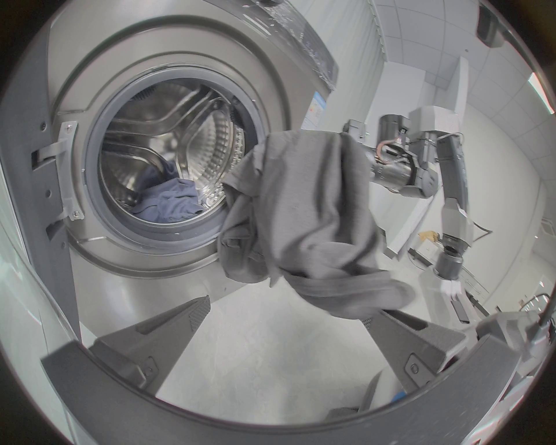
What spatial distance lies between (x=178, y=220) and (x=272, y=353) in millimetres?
490

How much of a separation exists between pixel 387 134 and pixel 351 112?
182.6 cm

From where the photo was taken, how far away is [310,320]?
0.55 meters

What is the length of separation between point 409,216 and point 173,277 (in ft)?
6.49

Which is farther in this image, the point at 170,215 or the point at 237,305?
the point at 237,305

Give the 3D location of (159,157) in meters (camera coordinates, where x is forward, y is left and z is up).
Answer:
(0.357, 0.354, 0.196)

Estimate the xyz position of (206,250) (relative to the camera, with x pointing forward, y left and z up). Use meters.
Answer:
(0.334, 0.171, -0.068)

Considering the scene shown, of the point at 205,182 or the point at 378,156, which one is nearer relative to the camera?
the point at 378,156

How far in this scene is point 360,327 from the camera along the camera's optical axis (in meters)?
0.58

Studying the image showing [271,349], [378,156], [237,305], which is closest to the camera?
[378,156]

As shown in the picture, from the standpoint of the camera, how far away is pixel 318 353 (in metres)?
0.43

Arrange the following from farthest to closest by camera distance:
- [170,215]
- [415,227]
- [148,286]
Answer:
1. [415,227]
2. [170,215]
3. [148,286]

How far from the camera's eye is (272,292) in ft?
2.06

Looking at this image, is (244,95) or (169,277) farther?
(169,277)

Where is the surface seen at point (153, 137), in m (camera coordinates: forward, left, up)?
(0.314, 0.351, 0.240)

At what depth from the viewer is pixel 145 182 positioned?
375mm

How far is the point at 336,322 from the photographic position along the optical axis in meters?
0.58

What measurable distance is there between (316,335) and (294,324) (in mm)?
102

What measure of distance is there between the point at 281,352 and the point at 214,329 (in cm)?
23.4

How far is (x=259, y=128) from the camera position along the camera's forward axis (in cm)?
25.5

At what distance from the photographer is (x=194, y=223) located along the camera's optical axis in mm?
338

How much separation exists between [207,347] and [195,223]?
0.37 meters

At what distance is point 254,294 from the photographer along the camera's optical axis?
58.1 cm
